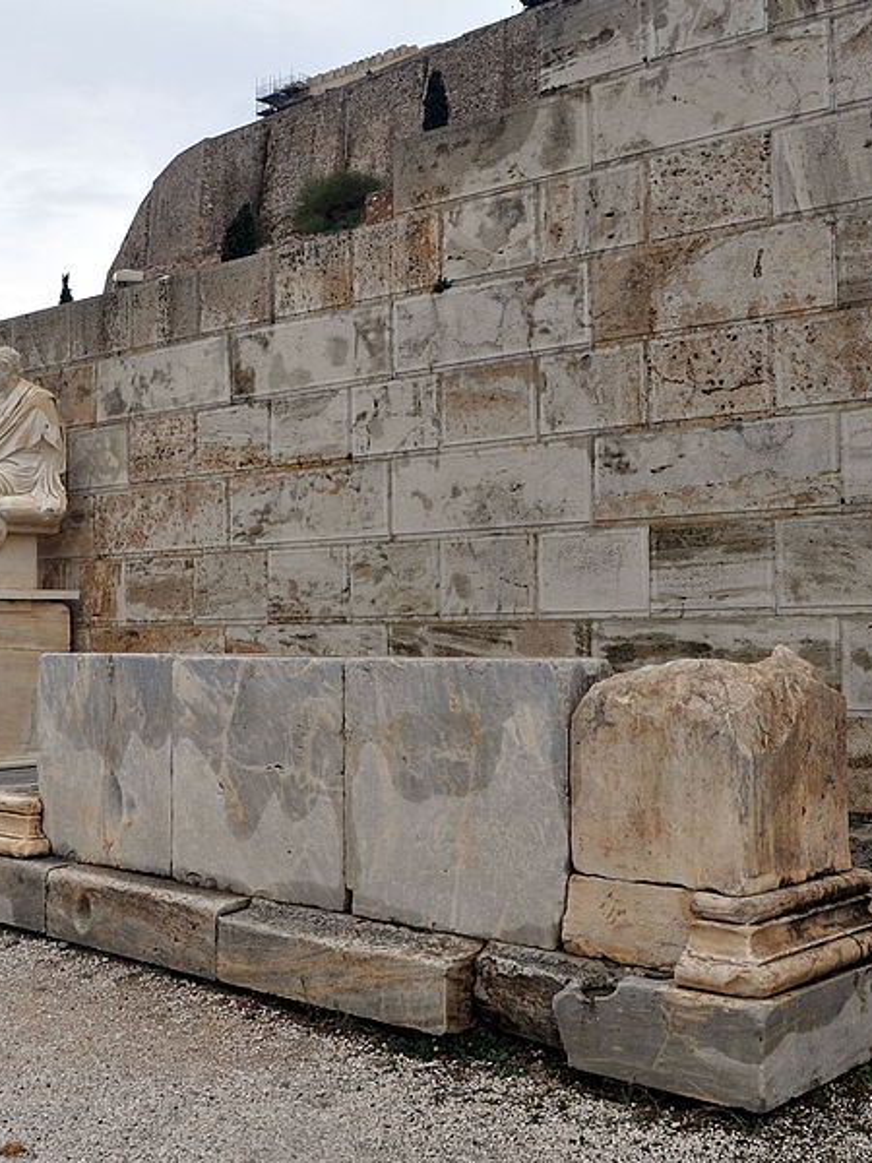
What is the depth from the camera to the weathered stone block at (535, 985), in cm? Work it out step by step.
Opposite edges: (479, 953), (613, 981)
Real size across the line of sight: about 37.8 cm
Size in the image = sqrt((613 - 479)^2 + (981 - 953)^2) = 137 px
Focal length: about 1300 px
Distance from the camera = focal length * real size / size in the image = 1300 * 37.8 / 137 = 358.7 cm
